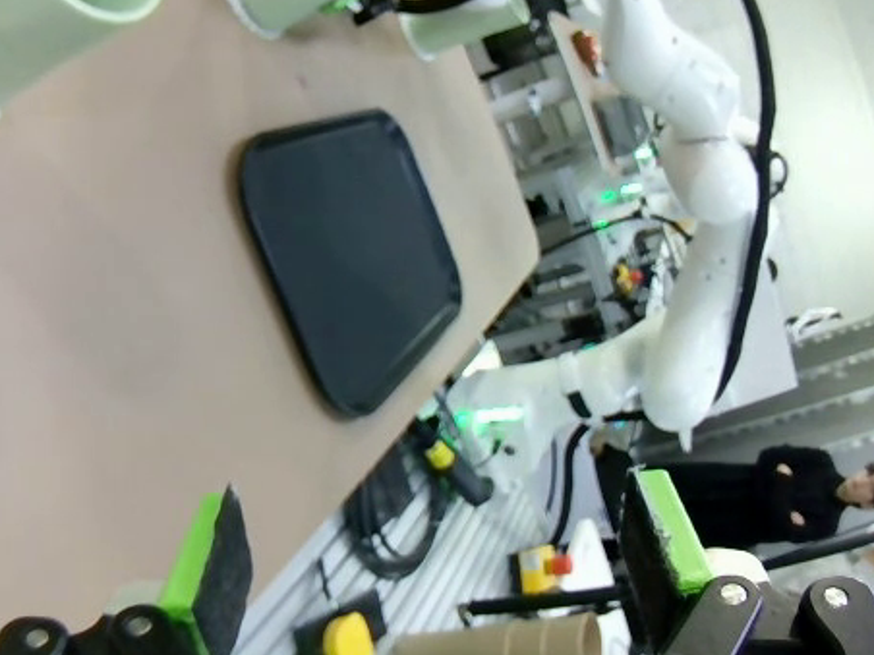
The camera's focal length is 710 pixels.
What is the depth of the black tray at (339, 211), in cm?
69.9
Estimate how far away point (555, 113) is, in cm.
278.3
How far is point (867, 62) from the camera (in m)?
3.804
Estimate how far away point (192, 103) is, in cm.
54.2
